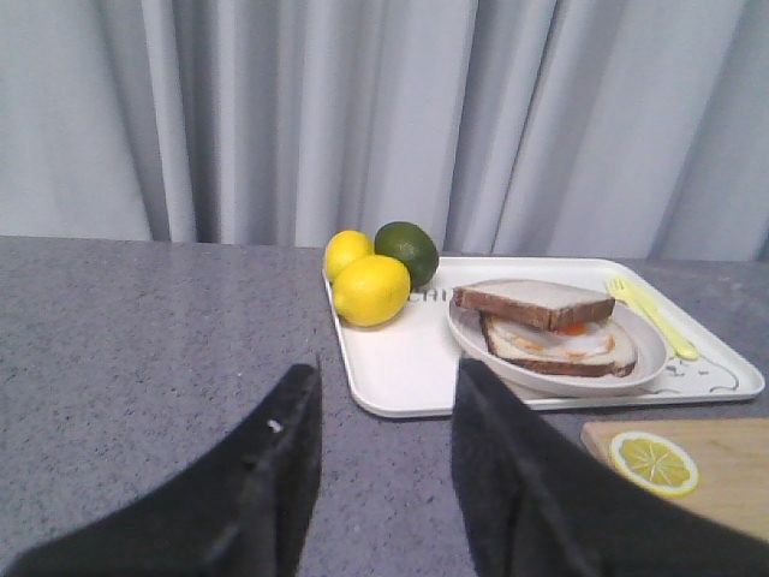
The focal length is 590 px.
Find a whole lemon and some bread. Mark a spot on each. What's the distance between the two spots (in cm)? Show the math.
Whole lemon: pixel (373, 287), depth ≈ 53.7 cm
Bread: pixel (532, 303), depth ≈ 50.5 cm
Gap across the image ≈ 13.8 cm
Depth gap = 53.7 - 50.5 = 3.2 cm
Distance = sqrt(gap across the image^2 + depth gap^2) = sqrt(13.8^2 + 3.2^2) = 14.2 cm
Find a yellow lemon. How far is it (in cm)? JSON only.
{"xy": [647, 457], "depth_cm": 41.7}
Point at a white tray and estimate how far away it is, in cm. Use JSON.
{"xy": [399, 361], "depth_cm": 51.7}
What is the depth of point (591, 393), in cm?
47.7
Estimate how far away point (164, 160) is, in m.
0.652
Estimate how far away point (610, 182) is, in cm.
76.6
